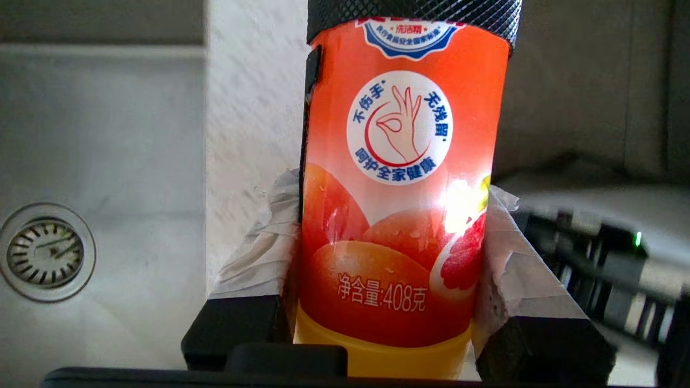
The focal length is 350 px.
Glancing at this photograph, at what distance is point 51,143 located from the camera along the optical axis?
39.9cm

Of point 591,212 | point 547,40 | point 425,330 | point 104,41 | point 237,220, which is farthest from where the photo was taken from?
point 547,40

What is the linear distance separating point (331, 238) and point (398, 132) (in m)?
0.03

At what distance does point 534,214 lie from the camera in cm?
72.5

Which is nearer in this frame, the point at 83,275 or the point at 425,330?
the point at 425,330

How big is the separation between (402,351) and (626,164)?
1039mm

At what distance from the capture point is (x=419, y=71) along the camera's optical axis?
0.273ft

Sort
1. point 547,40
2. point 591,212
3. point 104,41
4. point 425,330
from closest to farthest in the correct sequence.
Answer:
point 425,330 → point 104,41 → point 591,212 → point 547,40

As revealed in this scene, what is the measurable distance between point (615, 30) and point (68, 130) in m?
1.14

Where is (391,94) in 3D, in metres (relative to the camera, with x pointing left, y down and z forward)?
(-0.011, -0.025, 0.084)

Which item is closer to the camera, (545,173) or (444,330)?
(444,330)

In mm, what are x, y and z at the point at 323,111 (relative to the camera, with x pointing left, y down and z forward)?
(6, -23, 93)

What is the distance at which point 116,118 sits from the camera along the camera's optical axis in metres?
0.40

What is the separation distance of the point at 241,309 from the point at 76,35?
444 millimetres

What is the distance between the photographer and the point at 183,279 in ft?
1.34

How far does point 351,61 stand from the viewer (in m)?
0.09

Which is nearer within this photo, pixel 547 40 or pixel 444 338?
pixel 444 338

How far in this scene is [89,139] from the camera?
400 millimetres

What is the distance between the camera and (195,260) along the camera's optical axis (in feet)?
1.34

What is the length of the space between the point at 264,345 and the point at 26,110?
499 millimetres

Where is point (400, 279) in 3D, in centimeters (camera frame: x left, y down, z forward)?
(-1.4, 2.1, 9.0)

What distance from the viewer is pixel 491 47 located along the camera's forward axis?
86 mm

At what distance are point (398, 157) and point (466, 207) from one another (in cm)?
2.3
